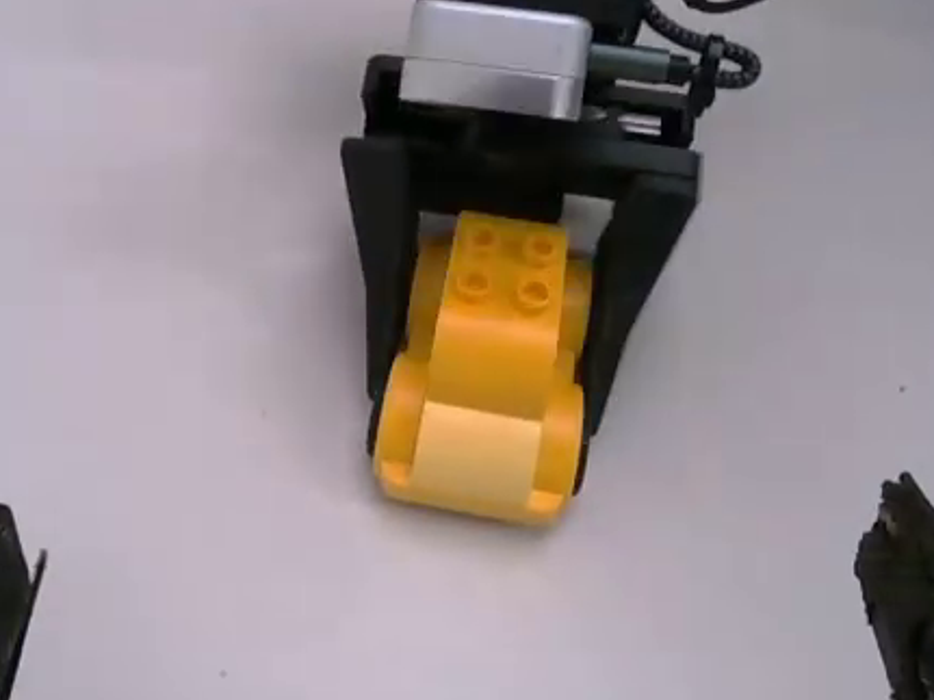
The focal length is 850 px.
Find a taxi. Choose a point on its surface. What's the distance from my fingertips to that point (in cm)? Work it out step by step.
Where the fingertips would meet: at (432, 551), depth ~ 9.5 cm
Taxi: at (480, 367), depth ~ 23.0 cm
Ahead = object depth - fingertip depth = 23.0 - 9.5 = 13.5 cm
Right of the fingertips ~ 1.4 cm
Down from the fingertips ~ -0.1 cm
Distance = sqrt(ahead**2 + right**2 + down**2) = sqrt(13.5**2 + 1.4**2 + (-0.1)**2) = 13.6 cm
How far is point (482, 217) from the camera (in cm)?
25.6
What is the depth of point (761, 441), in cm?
26.9
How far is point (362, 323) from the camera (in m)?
0.289
